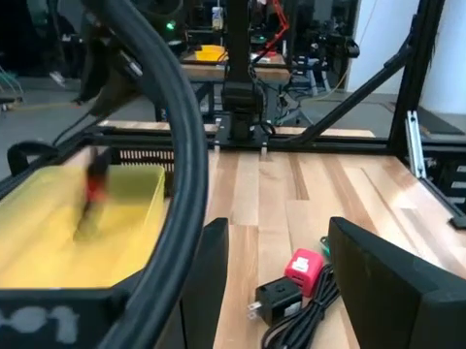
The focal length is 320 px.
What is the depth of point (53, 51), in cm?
428.6
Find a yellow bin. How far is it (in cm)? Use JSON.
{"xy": [16, 251], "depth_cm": 39.2}
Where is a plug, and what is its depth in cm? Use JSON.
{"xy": [278, 301], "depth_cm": 30.6}
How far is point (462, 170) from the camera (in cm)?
76.2
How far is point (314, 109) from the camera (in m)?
3.272
